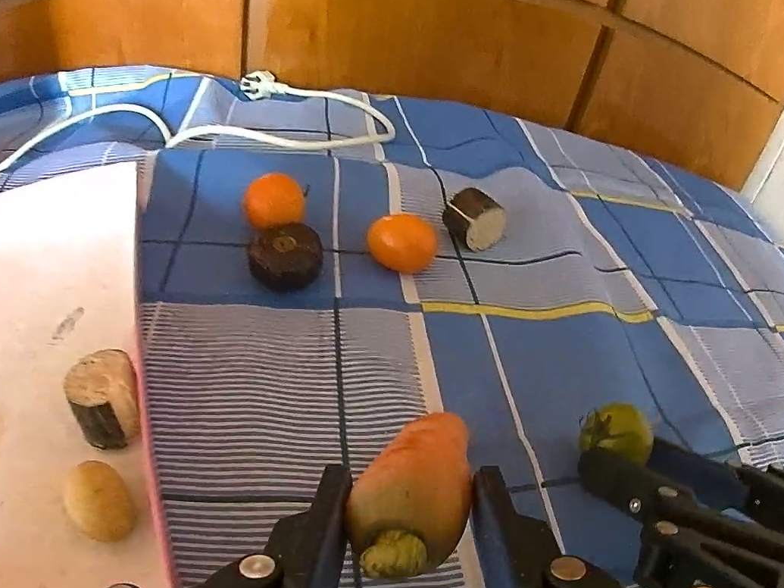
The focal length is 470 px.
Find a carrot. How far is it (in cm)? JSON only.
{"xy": [407, 506], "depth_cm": 10.0}
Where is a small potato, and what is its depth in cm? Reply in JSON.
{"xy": [100, 506], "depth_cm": 12.1}
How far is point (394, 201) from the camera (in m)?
0.300
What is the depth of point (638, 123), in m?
0.505
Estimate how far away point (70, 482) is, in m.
0.122
